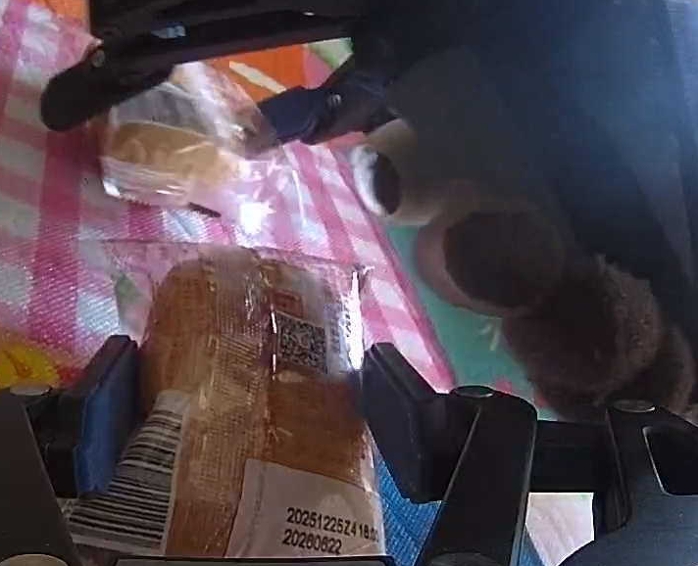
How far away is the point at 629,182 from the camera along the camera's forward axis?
5.67 inches

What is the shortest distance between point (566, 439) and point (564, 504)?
0.182 meters

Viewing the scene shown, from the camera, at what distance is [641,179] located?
0.143 m

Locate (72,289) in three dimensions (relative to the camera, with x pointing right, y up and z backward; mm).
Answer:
(-73, -3, -185)

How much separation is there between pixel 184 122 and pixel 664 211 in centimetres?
15.2

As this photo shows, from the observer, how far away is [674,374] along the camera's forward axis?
0.139 meters

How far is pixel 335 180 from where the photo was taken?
0.355 m

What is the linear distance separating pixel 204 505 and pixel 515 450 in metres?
0.049

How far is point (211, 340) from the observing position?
12.8 cm

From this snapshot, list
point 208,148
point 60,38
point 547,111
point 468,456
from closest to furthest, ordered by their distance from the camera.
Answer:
point 468,456
point 547,111
point 208,148
point 60,38

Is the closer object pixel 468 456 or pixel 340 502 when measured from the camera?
pixel 468 456

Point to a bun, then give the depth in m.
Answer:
(254, 398), 0.121 m

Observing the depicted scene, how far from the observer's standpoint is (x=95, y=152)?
0.779 feet

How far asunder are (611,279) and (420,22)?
0.242 feet

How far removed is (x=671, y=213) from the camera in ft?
0.457

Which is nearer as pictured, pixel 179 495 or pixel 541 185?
pixel 179 495

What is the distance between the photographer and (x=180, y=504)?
0.108 metres

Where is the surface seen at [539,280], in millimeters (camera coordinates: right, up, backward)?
(41, 0, -155)
